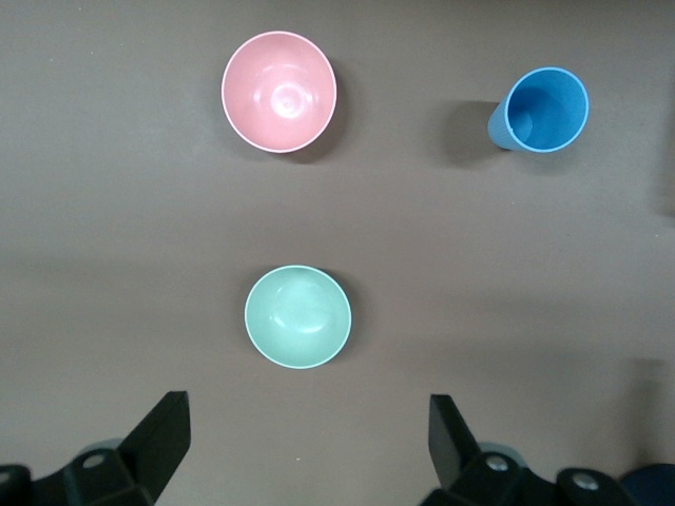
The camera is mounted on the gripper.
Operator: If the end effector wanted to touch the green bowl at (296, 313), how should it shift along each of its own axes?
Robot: Left: 0.045 m, then down: 0.068 m, then forward: 0.395 m.
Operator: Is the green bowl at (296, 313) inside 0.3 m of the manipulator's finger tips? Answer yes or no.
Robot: No.
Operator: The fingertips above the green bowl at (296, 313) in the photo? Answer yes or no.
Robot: No.
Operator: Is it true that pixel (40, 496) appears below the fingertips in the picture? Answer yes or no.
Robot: Yes.
